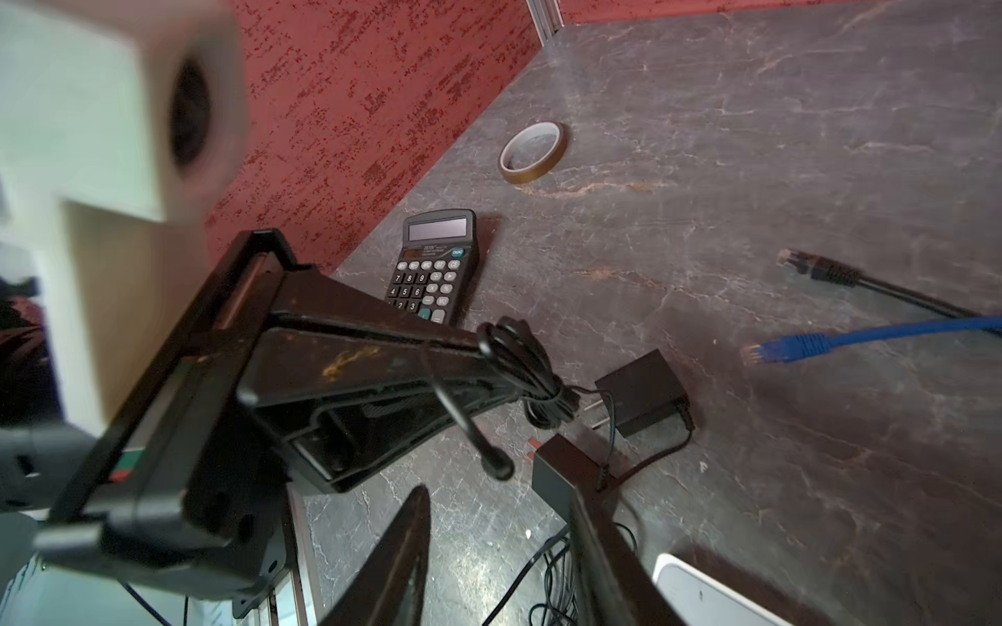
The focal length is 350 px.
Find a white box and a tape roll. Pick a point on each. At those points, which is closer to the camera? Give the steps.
White box: pixel (699, 596), depth ≈ 17.5 cm
Tape roll: pixel (534, 152), depth ≈ 45.8 cm
Depths: 17.5 < 45.8
Answer: white box
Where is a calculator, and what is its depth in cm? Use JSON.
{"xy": [437, 265], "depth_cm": 40.9}
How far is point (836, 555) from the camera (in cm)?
17.4
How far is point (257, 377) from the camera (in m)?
0.090
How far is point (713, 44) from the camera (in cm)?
40.4
